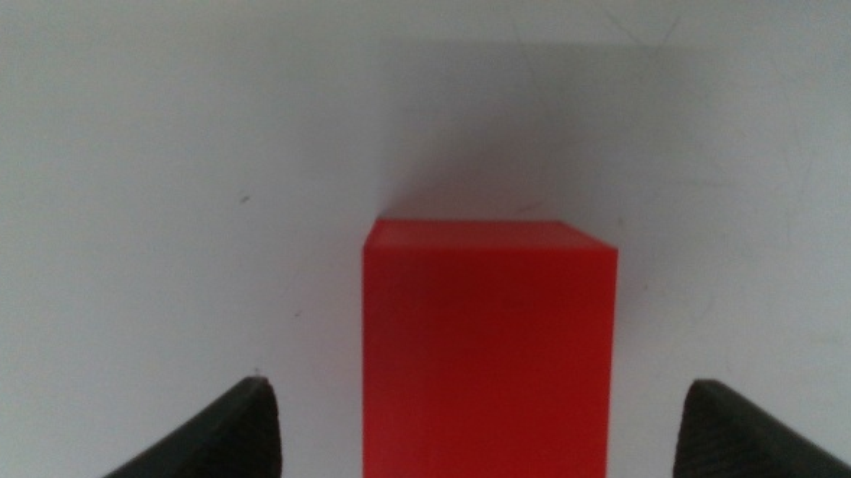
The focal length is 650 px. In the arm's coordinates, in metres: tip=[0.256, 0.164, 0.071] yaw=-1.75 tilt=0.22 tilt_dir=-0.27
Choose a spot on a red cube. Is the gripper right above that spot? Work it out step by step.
Red cube: pixel (490, 290)
Spot straight below the gripper: (472, 405)
Offset right in the image ≈ 0.003 m
Offset up in the image ≈ 0.024 m
Image right, in the arm's axes = (cos(yaw), sin(yaw)) = (cos(-1.75), sin(-1.75)) = (-0.178, -0.984)
Image up, in the arm's axes = (-sin(yaw), cos(yaw)) = (0.984, -0.178)
Move = offset right × image right + offset up × image up = 0.003 × (-0.178, -0.984) + 0.024 × (0.984, -0.178) = (0.023, -0.007) m
Goal = tip + move = (0.256, 0.164) + (0.023, -0.007) = (0.279, 0.157) m
Length of the move = √(0.023² + (-0.007)²) = 0.024 m
Lined up (within 0.02 m)? 0.024 ≥ 0.02, so no
